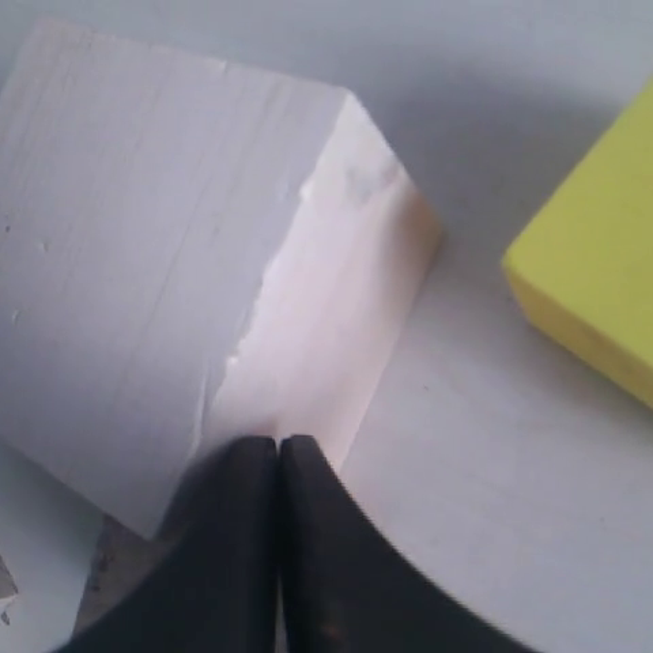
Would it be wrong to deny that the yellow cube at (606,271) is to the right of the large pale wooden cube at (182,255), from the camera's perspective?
yes
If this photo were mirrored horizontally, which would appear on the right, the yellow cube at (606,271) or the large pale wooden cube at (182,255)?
the large pale wooden cube
